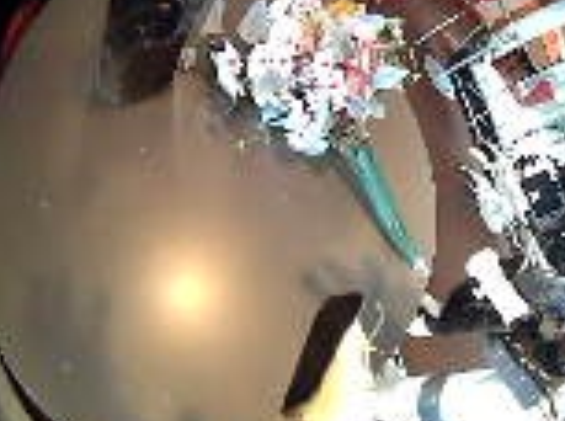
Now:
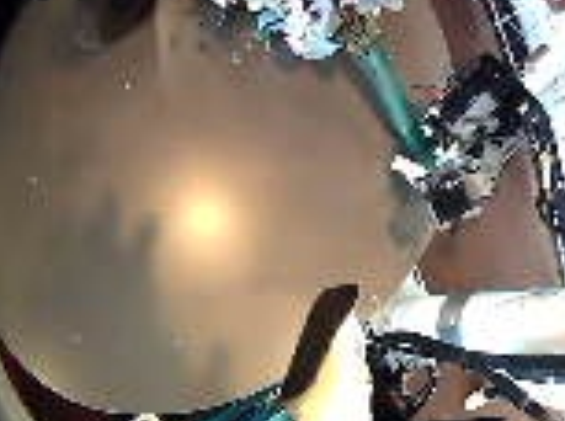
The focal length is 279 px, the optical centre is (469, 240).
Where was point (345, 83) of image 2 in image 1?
[336, 179]
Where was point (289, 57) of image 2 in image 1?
[287, 152]
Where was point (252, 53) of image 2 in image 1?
[255, 144]
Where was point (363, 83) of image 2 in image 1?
[352, 180]
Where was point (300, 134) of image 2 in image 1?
[294, 223]
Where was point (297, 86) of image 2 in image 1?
[292, 180]
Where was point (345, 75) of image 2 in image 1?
[336, 173]
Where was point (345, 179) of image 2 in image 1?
[332, 266]
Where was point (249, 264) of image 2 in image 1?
[240, 337]
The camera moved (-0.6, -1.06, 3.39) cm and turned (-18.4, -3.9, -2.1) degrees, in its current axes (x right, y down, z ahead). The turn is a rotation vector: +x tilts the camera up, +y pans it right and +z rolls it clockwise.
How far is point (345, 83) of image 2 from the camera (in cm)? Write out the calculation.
Match in image 1: (336, 179)
Lens distortion: too large to triangulate
Depth ~ 34.4 cm
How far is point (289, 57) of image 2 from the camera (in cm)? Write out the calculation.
Match in image 1: (287, 152)
Lens distortion: too large to triangulate
Depth ~ 27.4 cm
